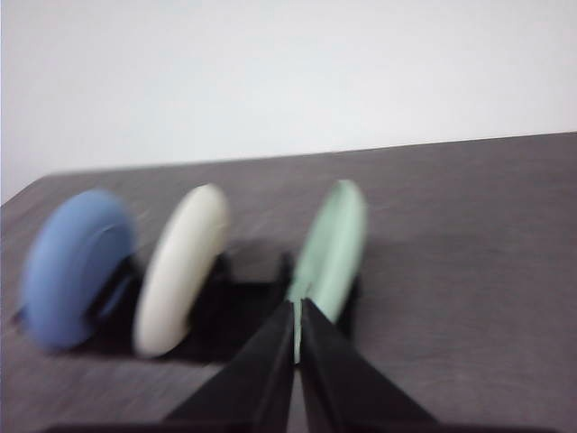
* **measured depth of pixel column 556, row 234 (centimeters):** 51.0
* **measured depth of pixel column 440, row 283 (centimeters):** 48.9
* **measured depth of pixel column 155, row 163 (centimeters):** 94.0
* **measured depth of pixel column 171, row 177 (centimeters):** 87.5
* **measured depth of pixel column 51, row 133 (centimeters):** 95.3
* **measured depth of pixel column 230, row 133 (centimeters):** 83.9
